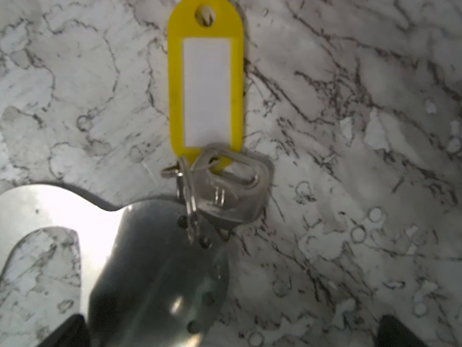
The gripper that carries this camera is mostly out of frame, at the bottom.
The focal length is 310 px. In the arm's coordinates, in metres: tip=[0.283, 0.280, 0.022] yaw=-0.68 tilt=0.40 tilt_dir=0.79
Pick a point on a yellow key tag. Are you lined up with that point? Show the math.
Yellow key tag: at (207, 81)
Where the gripper would land: (230, 316)
Error right in the image ≈ -0.007 m
Error up in the image ≈ 0.072 m
Image right, in the arm's axes = (cos(yaw), sin(yaw)) = (cos(-0.68), sin(-0.68)) = (0.778, -0.629)
Image up, in the arm's axes = (-sin(yaw), cos(yaw)) = (0.629, 0.778)
Move = error right · image right + error up · image up = -0.007 · (0.778, -0.629) + 0.072 · (0.629, 0.778) = (0.040, 0.060) m
Target = tip + move = (0.283, 0.280) + (0.040, 0.060) = (0.323, 0.340) m
Distance to move = √(0.040² + 0.060²) = 0.072 m
Lined up (within 0.02 m)? 0.072 ≥ 0.02, so no
